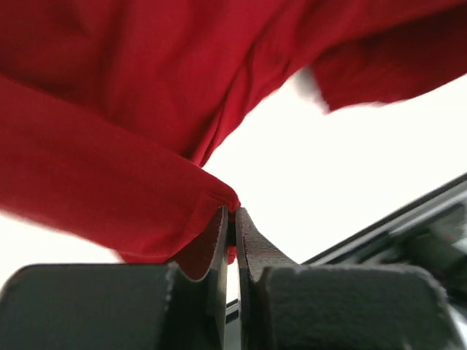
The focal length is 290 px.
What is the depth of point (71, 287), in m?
0.032
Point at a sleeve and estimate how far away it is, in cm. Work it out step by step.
Pixel: (78, 175)
Edge pixels: (79, 235), (123, 129)
Size in pixels = √((123 - 79)² + (235 - 129)²) = 115 px
Actual size ≈ 7.6 cm
Distance = focal length · actual size / size in pixels = 290 · 7.6 / 115 = 19.2 cm
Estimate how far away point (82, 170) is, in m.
0.184
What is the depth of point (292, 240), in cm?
32.5
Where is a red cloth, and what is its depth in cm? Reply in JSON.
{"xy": [122, 91], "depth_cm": 20.0}
